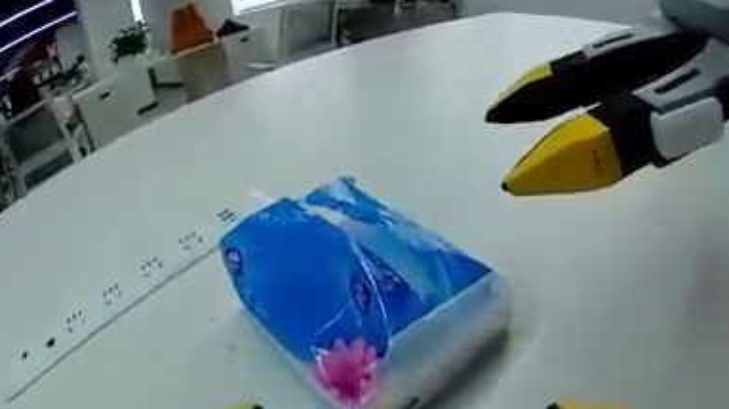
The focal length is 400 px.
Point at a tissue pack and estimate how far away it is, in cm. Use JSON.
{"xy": [370, 301], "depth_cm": 16.3}
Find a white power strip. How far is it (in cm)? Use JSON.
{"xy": [128, 290], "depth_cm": 26.0}
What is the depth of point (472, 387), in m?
0.184
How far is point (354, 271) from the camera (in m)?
0.173
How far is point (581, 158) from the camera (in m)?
0.144
